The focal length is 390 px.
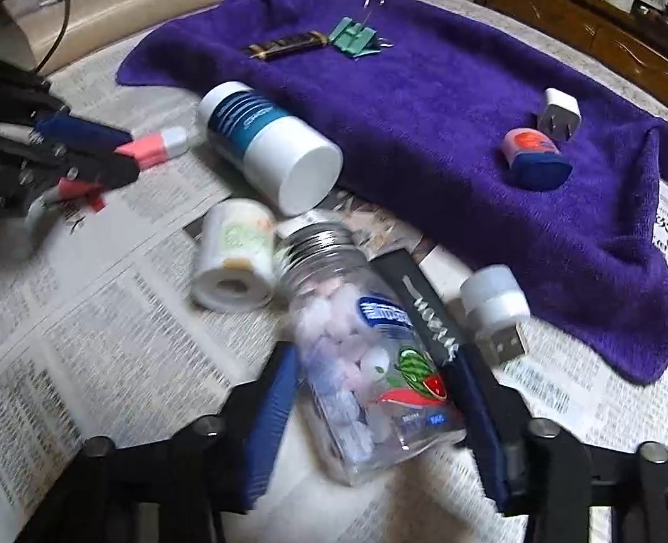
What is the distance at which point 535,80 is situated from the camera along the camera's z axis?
25.8 cm

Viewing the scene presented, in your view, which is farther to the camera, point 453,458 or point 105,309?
point 105,309

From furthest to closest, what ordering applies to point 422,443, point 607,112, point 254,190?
point 607,112 → point 254,190 → point 422,443

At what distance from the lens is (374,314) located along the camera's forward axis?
0.374 ft

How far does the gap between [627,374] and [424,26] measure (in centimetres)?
31.5

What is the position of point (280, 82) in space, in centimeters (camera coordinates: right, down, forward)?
(-2.9, -9.4, 17.8)

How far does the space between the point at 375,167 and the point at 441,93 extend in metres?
0.12

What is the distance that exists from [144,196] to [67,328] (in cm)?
7.6

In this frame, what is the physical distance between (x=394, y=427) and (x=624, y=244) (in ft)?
0.40

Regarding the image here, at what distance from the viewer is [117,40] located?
300 mm

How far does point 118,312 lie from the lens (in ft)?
0.46

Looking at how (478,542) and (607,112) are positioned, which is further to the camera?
(607,112)

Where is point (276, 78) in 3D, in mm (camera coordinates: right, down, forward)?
(-31, -97, 179)

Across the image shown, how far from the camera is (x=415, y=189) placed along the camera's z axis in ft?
0.52

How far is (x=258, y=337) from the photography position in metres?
0.14

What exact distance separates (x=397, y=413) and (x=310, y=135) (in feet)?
0.36

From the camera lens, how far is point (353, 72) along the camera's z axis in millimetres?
249

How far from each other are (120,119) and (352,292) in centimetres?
20.4

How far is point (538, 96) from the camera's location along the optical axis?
257 millimetres

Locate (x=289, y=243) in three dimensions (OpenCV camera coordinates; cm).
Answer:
(-1.5, -1.0, 13.3)

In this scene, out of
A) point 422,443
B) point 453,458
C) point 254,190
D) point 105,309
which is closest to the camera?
point 422,443

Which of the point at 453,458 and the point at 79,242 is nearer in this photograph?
the point at 453,458

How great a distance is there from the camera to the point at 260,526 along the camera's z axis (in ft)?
0.33
